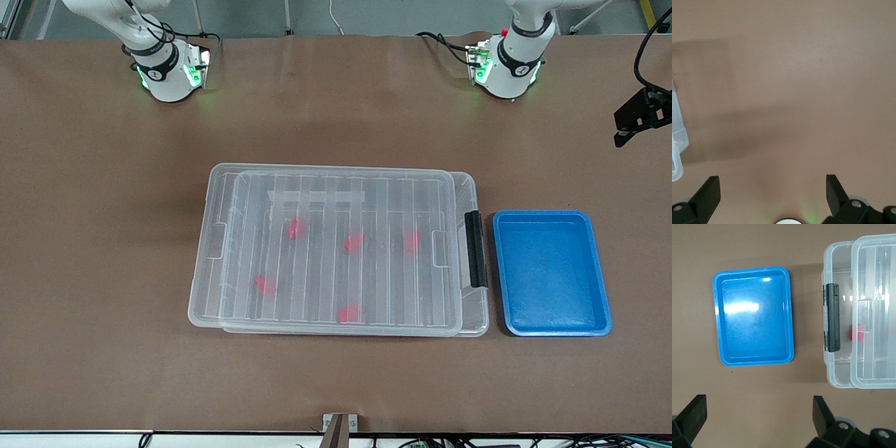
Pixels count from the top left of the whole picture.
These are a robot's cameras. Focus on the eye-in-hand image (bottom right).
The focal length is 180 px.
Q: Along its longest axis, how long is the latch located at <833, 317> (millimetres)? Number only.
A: 178
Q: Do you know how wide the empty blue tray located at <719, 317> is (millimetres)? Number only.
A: 269
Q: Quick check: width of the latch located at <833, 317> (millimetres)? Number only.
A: 38
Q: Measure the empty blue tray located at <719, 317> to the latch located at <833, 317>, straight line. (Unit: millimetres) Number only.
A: 384
